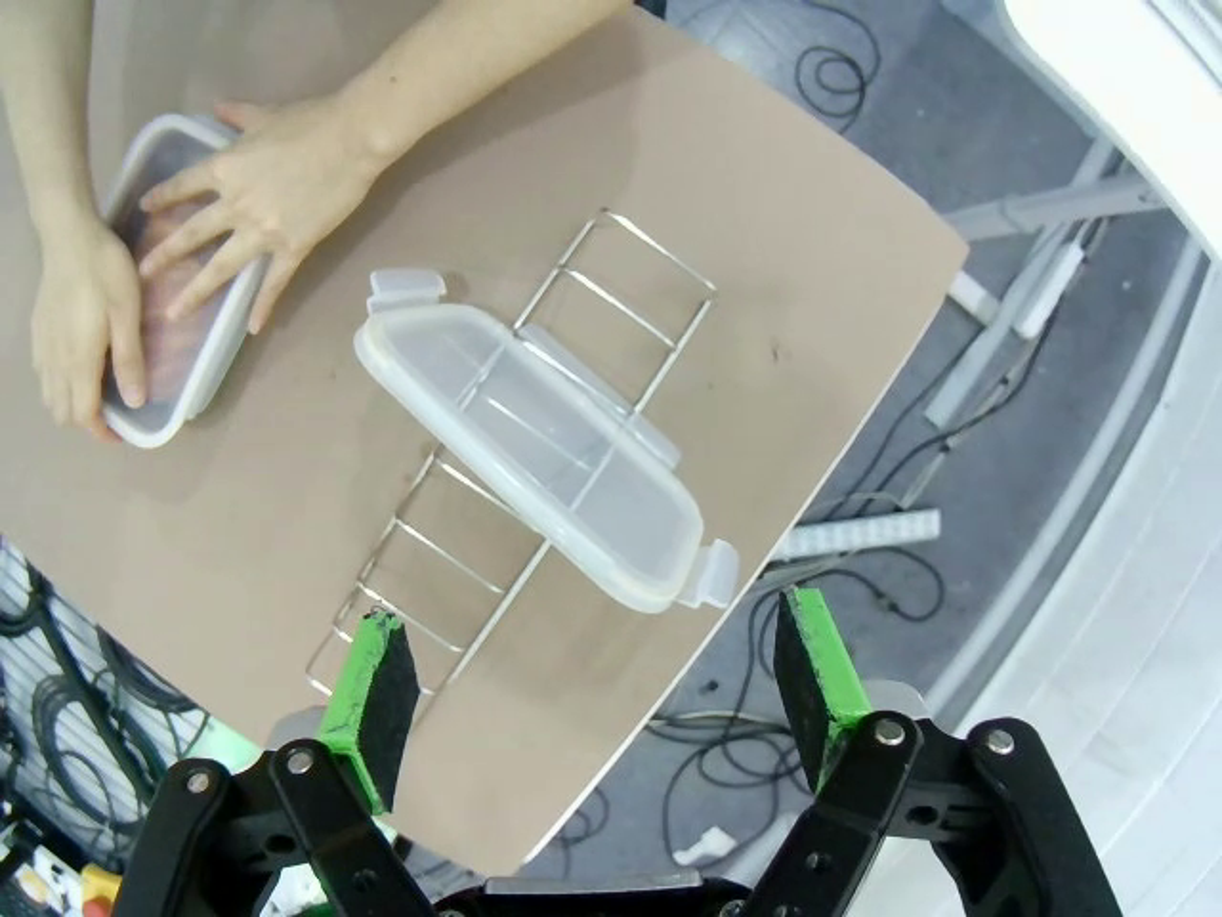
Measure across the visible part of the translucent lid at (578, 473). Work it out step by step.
Real size ≈ 19.6 cm
Edges: (403, 306), (688, 578)
Apparent size = sqrt((688 - 403)^2 + (578 - 306)^2) = 394 px
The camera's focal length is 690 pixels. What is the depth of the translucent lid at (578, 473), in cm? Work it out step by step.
Distance from the camera = focal length * real size / apparent size = 690 * 19.6 / 394 = 34.3 cm
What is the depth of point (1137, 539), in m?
1.35
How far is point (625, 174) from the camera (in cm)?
41.1
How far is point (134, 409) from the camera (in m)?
0.38
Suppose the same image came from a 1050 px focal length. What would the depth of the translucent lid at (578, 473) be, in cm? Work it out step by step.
Distance from the camera = focal length * real size / apparent size = 1050 * 19.6 / 394 = 52.2 cm
